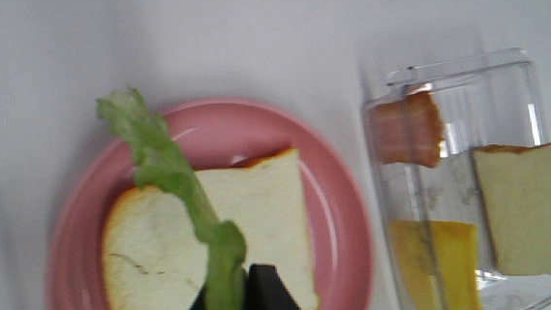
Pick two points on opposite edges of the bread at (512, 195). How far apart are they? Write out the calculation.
Real size: about 10.6 cm
Edge pixels: (512, 146), (512, 274)
Size in the image = 274 - 146 = 128 px
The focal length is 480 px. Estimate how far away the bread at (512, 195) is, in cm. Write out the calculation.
Depth = focal length * real size / size in the image = 480 * 10.6 / 128 = 39.8 cm
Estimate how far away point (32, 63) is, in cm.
27.6
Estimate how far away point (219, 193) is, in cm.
28.6
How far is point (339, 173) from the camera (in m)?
0.323
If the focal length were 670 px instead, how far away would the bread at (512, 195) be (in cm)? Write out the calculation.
Depth = focal length * real size / size in the image = 670 * 10.6 / 128 = 55.5 cm
